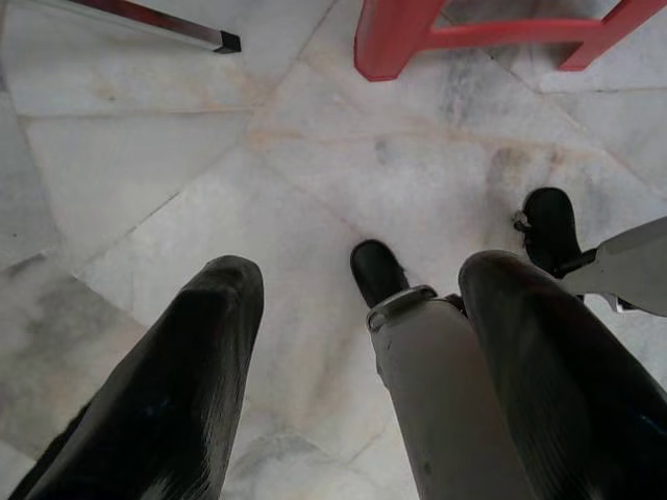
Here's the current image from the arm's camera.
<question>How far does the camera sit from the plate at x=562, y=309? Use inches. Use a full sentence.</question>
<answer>I don't see the plate anywhere in the frame.</answer>
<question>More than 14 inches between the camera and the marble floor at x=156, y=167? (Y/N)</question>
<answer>Y</answer>
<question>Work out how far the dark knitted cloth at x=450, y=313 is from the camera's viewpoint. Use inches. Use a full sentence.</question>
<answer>I can't find the dark knitted cloth in this picture.</answer>
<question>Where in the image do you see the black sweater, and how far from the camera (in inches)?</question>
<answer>No black sweater in view, so I can't say.</answer>
